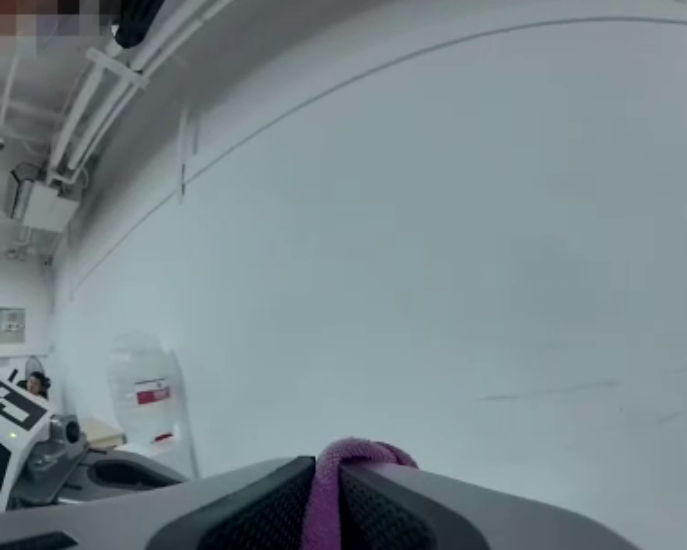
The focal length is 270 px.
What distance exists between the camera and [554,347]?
51.9 centimetres

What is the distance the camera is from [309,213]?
0.89 meters

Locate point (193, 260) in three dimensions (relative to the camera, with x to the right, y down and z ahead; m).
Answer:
(-0.677, -0.081, 1.148)

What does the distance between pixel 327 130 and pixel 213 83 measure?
0.99 m

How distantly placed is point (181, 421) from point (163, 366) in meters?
0.27

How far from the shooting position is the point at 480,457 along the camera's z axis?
1.756 ft

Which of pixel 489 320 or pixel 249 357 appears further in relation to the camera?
pixel 249 357

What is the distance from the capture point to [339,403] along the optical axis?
2.395ft

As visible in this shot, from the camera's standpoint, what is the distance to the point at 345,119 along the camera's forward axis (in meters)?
0.89

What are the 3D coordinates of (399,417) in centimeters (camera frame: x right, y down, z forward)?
(15.2, 37.2, 64.7)

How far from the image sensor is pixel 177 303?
3.836 feet

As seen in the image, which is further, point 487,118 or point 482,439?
point 487,118

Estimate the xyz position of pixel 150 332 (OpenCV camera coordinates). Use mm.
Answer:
(-1054, 285, 1267)

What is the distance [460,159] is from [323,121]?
50.2 centimetres

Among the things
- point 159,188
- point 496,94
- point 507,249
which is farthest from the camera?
point 159,188

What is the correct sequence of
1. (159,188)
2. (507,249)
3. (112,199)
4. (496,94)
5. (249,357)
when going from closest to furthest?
(507,249), (496,94), (249,357), (159,188), (112,199)

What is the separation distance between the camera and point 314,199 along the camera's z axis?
0.89m

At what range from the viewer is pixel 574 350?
1.627ft

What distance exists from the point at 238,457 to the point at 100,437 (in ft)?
4.19

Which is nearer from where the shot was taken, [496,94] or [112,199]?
[496,94]

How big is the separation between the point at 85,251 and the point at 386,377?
10.114 ft

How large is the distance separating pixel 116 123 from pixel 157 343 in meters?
2.25

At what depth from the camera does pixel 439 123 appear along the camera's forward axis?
0.74 meters
